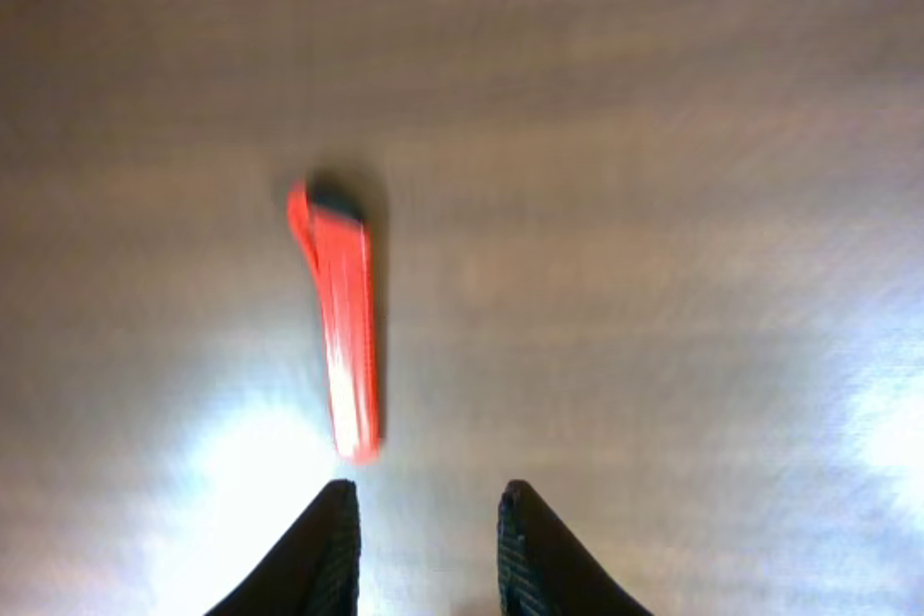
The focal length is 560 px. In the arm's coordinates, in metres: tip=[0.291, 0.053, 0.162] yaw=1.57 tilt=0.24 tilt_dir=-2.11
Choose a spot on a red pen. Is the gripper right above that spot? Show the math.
Red pen: at (329, 228)
Spot straight below the gripper: (512, 263)
Error right in the picture: about -0.081 m
Error up in the picture: about 0.016 m
Picture right, in the arm's axes = (cos(yaw), sin(yaw)) = (cos(1.57), sin(1.57)) = (0.001, 1.000)
Picture up, in the arm's axes = (-sin(yaw), cos(yaw)) = (-1.000, 0.001)
Move = error right * picture right + error up * picture up = -0.081 * (0.001, 1.000) + 0.016 * (-1.000, 0.001) = (-0.016, -0.081) m
Goal = tip + move = (0.291, 0.053) + (-0.016, -0.081) = (0.275, -0.028) m
Distance to move = sqrt((-0.016)^2 + (-0.081)^2) = 0.083 m
Lined up (within 0.02 m)? 0.083 >= 0.02, so no
